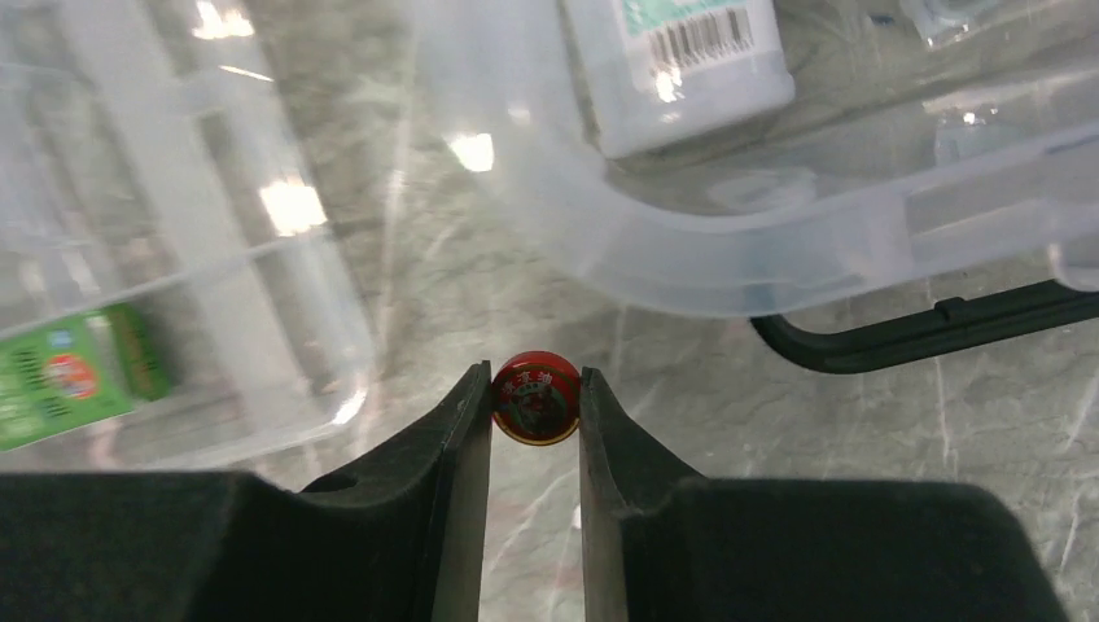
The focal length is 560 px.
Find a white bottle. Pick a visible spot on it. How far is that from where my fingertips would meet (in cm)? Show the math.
Where the fingertips would meet: pixel (537, 379), depth ≈ 14.9 cm
White bottle: pixel (681, 57), depth ≈ 11.6 cm
Forward = object depth - fingertip depth = 11.6 - 14.9 = -3.3 cm
Right of the fingertips ≈ 3.1 cm
Down from the fingertips ≈ -7.0 cm
Distance = √(forward² + right² + down²) = √((-3.3)² + 3.1² + (-7.0)²) = 8.3 cm
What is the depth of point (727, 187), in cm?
15.6
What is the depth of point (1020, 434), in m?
0.171
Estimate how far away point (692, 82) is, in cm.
11.7
